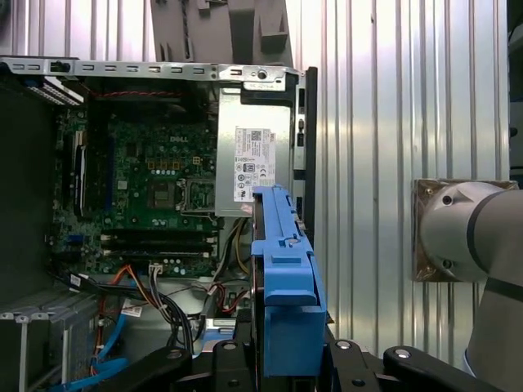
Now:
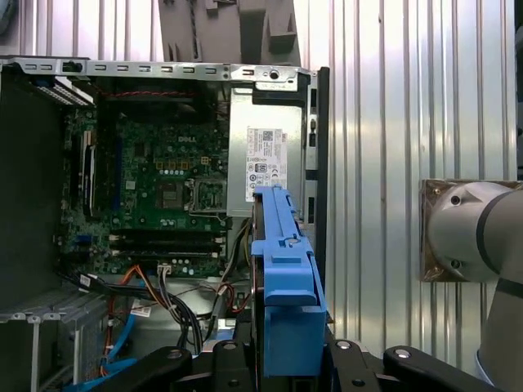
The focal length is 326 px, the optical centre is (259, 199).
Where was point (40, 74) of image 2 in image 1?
[28, 74]
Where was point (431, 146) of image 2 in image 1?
[424, 146]
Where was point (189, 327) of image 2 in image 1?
[180, 327]
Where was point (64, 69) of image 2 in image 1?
[52, 69]
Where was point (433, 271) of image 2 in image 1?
[425, 271]
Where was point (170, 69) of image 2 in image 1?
[158, 68]
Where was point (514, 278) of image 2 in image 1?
[502, 278]
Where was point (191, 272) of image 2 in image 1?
[183, 272]
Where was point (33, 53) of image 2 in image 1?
[25, 53]
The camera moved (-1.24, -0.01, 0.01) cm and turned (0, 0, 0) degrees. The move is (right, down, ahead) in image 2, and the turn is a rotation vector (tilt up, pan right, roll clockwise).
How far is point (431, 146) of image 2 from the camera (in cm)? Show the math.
Same point in image 1: (424, 146)
Lens distortion: small
Corrected for the turn = (424, 146) rotated by (0, 0, 0) degrees = (424, 146)
Disparity in x = 424 − 431 = -7 px, too small to triangulate
Depth by eye ≈ 51.3 cm
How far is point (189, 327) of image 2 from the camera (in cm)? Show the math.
Same point in image 1: (180, 327)
Lens distortion: small
Corrected for the turn = (180, 327) rotated by (0, 0, 0) degrees = (180, 327)
Disparity in x = 180 − 189 = -9 px, too small to triangulate
Depth by eye ≈ 41.8 cm
